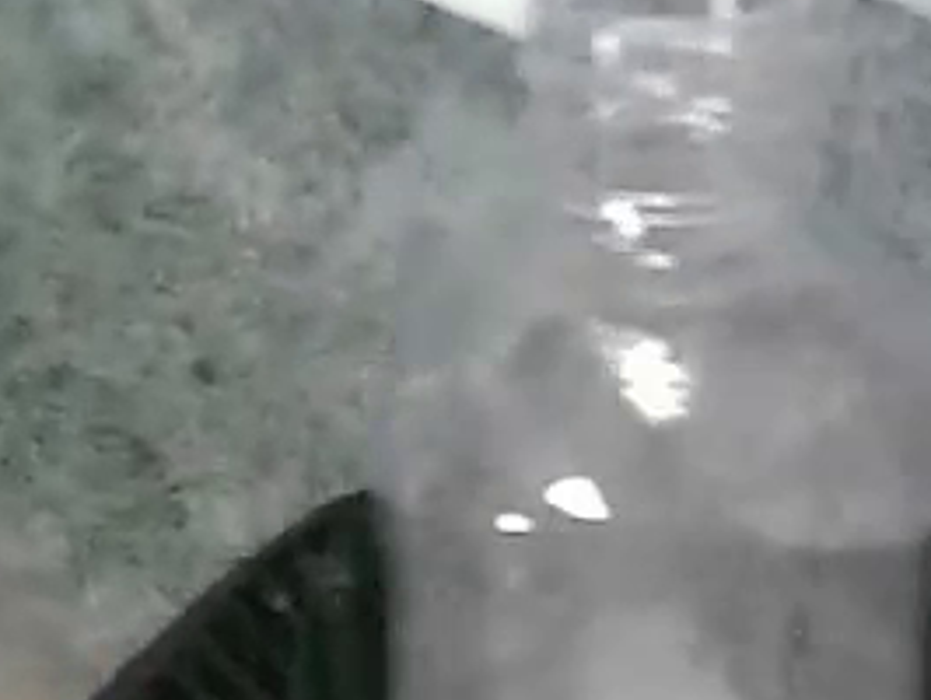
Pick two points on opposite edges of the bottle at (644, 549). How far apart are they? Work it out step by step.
Real size ≈ 4.2 cm
Edges: (393, 549), (929, 549)
Apparent size = 929 - 393 = 536 px
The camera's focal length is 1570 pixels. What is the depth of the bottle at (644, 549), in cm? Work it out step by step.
Depth = focal length · real size / apparent size = 1570 · 4.2 / 536 = 12.3 cm
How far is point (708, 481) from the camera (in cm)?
11.9
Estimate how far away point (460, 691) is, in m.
0.126
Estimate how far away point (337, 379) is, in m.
0.138
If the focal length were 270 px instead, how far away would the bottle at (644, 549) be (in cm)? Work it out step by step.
Depth = focal length · real size / apparent size = 270 · 4.2 / 536 = 2.1 cm
